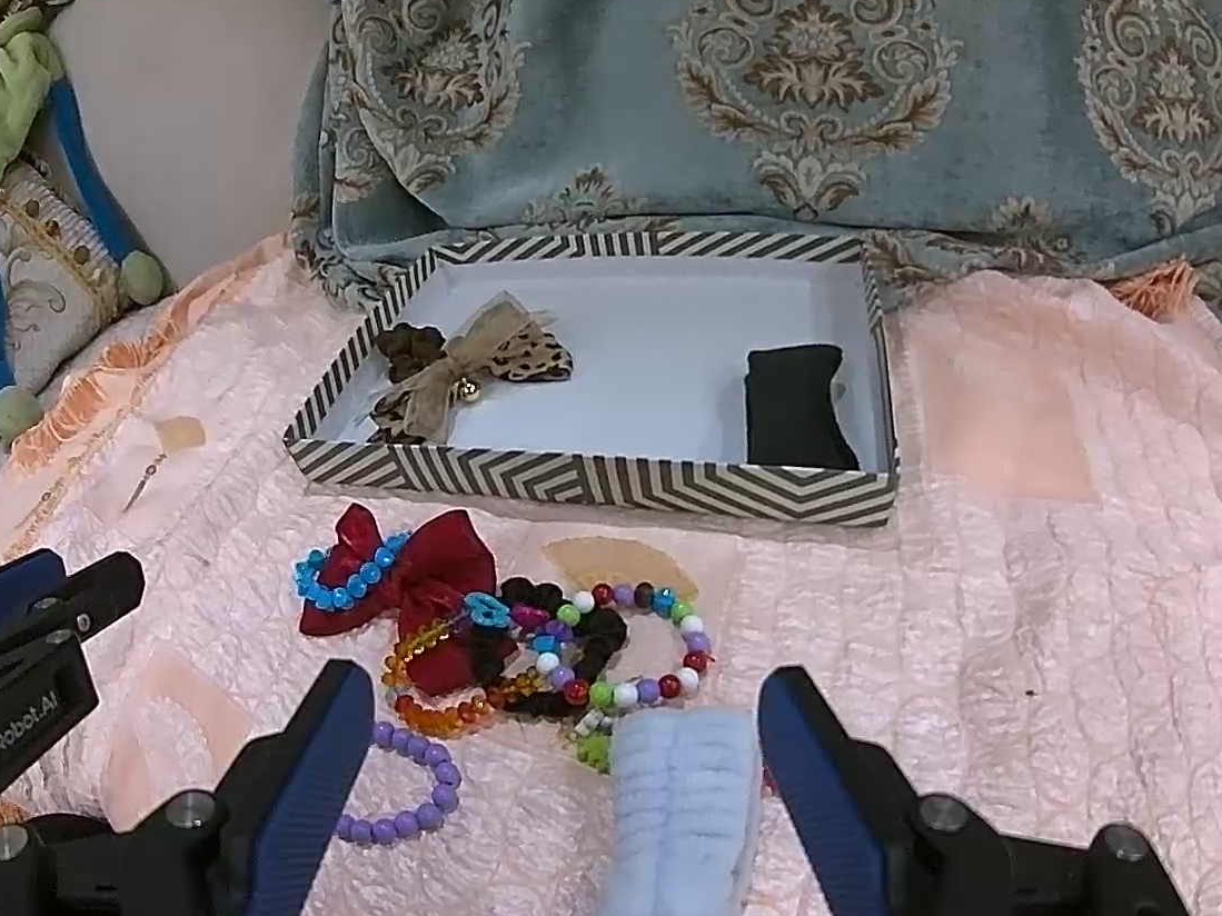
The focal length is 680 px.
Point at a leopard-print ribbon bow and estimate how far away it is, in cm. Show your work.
Pixel: (507, 345)
Opposite edges: (373, 417), (545, 330)
Apparent size = √((545 − 373)² + (417 − 330)²) = 193 px
Real size ≈ 11.9 cm
Distance from the camera = focal length × real size / apparent size = 680 × 11.9 / 193 = 41.9 cm
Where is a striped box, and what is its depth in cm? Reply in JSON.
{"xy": [729, 490], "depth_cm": 29.9}
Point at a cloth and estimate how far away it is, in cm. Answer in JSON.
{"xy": [686, 772], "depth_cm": 19.4}
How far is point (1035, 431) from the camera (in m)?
0.31
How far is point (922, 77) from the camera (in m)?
0.36
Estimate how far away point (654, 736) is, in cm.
20.7
